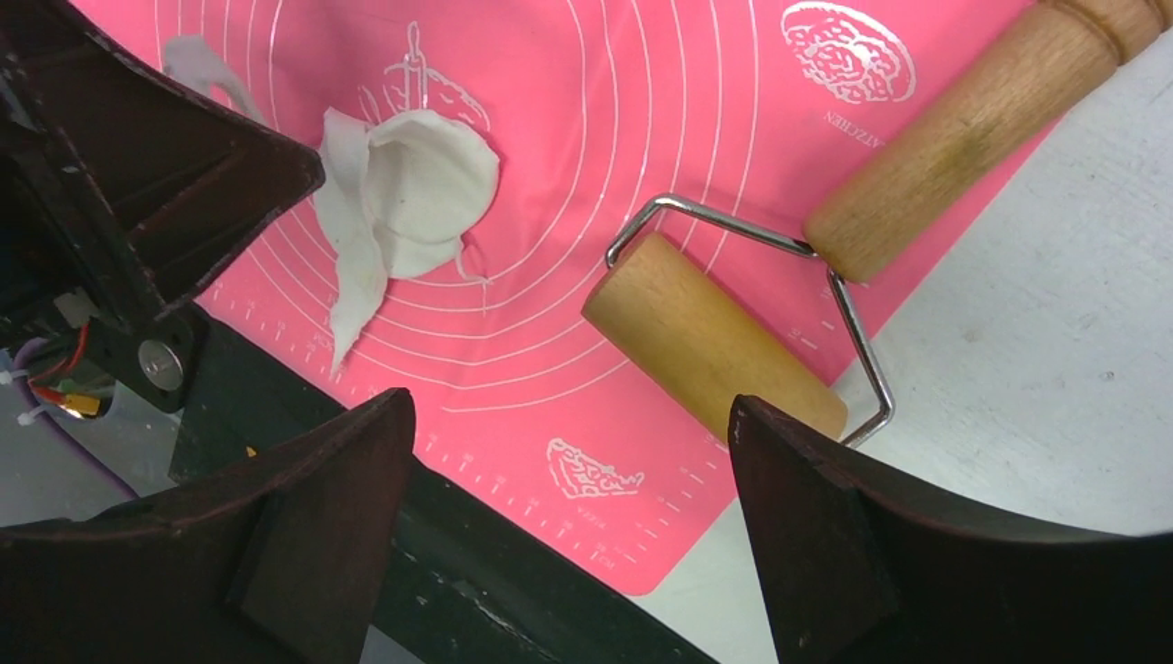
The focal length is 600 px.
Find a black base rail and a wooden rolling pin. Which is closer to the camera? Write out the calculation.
Black base rail: pixel (455, 581), depth ≈ 32.7 cm
Wooden rolling pin: pixel (713, 340), depth ≈ 19.8 cm
Compare the depths: 19.8 < 32.7
Answer: wooden rolling pin
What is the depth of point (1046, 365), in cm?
20.5
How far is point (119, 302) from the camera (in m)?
0.145
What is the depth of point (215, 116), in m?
0.168
